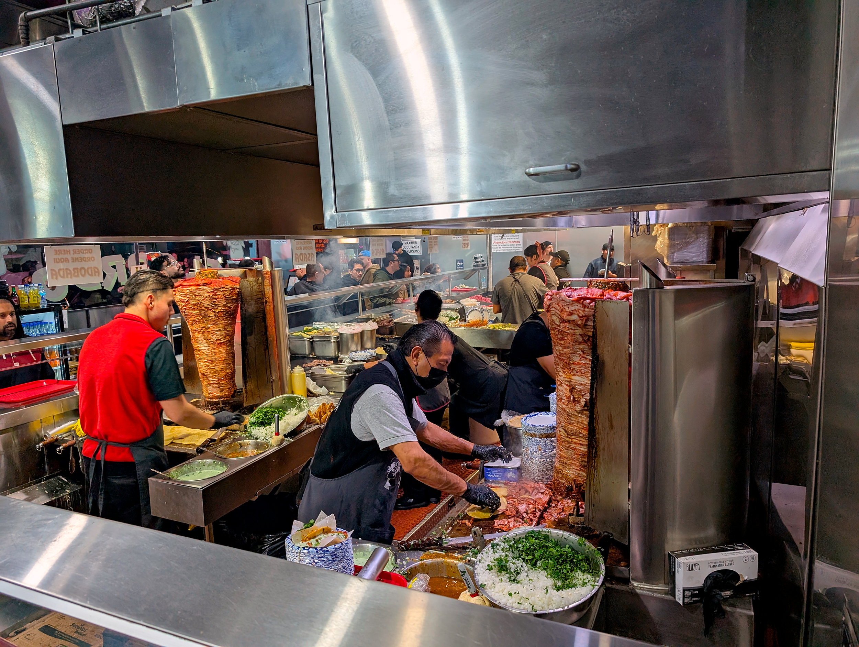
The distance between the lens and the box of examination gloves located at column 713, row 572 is 170 centimetres.
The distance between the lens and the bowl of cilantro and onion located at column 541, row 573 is 192 centimetres.
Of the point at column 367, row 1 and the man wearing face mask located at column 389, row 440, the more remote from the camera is the man wearing face mask located at column 389, row 440.
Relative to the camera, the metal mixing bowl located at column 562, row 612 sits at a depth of 174 centimetres.
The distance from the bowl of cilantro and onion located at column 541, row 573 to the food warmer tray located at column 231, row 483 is 166 centimetres.
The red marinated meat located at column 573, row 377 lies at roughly 210 centimetres from the camera.
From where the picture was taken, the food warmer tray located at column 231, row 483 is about 302 centimetres away.
